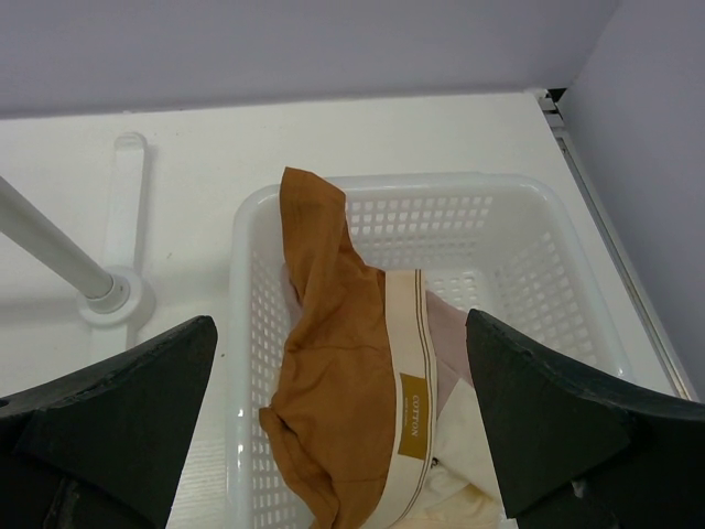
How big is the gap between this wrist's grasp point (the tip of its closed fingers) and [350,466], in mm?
157

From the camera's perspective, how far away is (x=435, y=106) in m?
0.54

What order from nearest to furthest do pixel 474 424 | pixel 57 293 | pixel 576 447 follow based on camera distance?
pixel 576 447 → pixel 474 424 → pixel 57 293

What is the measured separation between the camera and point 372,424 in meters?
0.28

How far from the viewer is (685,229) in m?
0.42

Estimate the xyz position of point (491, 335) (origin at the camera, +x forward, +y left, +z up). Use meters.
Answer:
(0.121, -0.038, -0.019)

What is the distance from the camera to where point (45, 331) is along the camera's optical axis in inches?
14.79

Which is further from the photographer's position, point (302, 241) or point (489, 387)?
point (302, 241)

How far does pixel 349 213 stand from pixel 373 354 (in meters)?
0.12

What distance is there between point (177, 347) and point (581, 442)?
9.8cm

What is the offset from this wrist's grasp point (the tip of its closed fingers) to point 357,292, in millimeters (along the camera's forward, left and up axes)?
(214, -7, -2)

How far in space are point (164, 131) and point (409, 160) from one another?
27.9 cm

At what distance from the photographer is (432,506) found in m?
0.31

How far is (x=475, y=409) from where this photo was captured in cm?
31.3

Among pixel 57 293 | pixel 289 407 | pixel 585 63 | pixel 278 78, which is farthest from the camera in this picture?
pixel 585 63

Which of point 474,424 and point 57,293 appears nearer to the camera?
point 474,424

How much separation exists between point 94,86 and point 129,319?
0.28 m

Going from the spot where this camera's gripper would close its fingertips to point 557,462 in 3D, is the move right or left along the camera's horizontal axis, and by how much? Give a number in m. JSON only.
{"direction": "right", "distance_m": 0.044}

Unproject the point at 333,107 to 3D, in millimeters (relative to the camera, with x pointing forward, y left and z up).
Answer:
(528, 26, 194)

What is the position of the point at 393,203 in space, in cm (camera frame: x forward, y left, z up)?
(35.7, -3.2, 5.2)

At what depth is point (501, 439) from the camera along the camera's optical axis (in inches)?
4.50

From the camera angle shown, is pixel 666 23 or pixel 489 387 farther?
pixel 666 23

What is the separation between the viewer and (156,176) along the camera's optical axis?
45.9 centimetres

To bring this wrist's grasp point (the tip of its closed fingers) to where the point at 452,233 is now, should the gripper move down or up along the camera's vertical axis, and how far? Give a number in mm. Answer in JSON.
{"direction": "up", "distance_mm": 50}

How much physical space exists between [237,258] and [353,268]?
0.10 metres

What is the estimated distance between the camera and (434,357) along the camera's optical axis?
0.34 metres

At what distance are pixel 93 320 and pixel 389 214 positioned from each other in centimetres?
25.7
